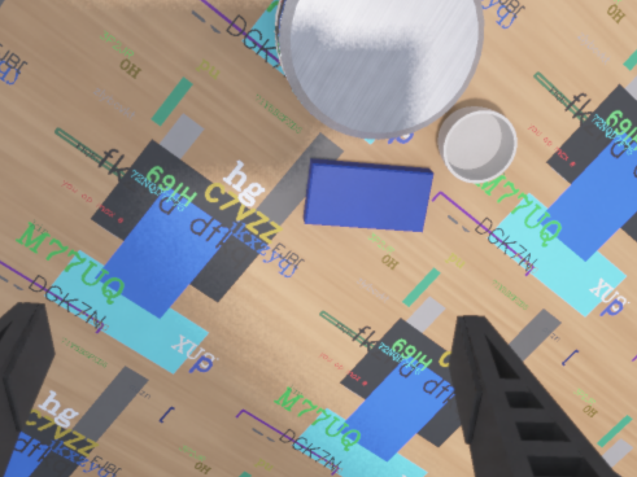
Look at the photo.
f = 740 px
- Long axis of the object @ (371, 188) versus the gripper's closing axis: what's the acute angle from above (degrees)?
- 5 degrees.
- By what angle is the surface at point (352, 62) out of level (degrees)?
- 0 degrees.
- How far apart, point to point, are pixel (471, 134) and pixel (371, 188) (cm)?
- 5.4 cm.
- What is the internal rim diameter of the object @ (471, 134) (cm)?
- 3.2 cm.
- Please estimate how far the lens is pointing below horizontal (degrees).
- 66 degrees.
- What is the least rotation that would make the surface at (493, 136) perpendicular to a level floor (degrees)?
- 89 degrees.
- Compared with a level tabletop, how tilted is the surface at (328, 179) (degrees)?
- 0 degrees.
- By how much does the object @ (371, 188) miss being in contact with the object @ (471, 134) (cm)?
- 0.7 cm.
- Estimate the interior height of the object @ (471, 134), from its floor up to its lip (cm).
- 1.3 cm.
